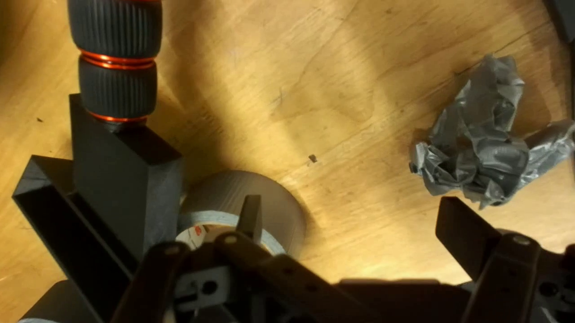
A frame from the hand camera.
**depth from camera for the black bracket near column 121, row 179**
6.7in

**How long would a straight line from point column 285, row 141 to the black bracket near column 121, row 179 be?**
4.0in

**Where along the depth axis is point column 285, row 141, counting from the camera?**
8.7in

